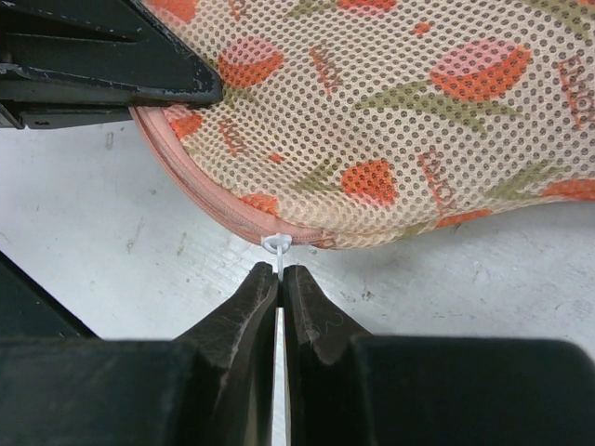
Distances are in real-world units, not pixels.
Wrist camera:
* **d(point <7, 332>, point <106, 242>):** 0.102 m.
* **camera proximity point <343, 22> vs point <7, 332>:** Point <343, 22>.
* **farther one between point <106, 242> and point <219, 154>:** Point <106, 242>.
